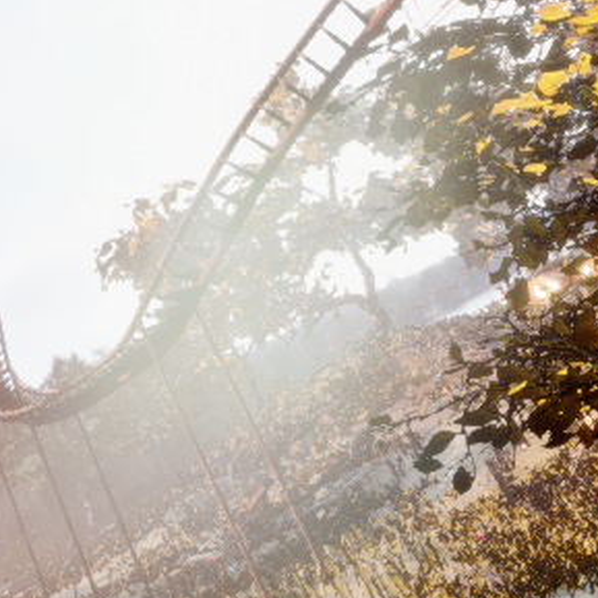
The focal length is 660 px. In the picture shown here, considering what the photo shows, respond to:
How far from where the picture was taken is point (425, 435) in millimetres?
38022

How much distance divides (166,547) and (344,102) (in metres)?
50.0

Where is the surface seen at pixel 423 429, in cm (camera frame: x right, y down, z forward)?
(614, 635, 3863)

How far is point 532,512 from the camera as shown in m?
20.9

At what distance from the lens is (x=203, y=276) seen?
65.8 ft

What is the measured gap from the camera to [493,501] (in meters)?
21.5

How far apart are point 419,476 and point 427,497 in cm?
388

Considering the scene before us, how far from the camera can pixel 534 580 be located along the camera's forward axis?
1382cm

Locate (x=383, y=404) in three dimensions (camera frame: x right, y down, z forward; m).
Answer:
(6.47, 8.03, 60.10)

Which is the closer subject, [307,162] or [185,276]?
[185,276]

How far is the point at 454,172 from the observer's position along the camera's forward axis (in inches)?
254

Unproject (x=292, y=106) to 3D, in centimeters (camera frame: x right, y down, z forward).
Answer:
(-97, -2239, 7369)

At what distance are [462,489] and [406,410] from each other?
49.1 m

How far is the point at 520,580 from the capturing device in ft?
46.4

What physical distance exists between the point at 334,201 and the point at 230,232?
53159 millimetres

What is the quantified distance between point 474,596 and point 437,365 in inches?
1683

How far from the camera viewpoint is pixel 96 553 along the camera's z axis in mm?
51988

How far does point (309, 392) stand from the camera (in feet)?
227

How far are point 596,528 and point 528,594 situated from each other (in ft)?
15.8
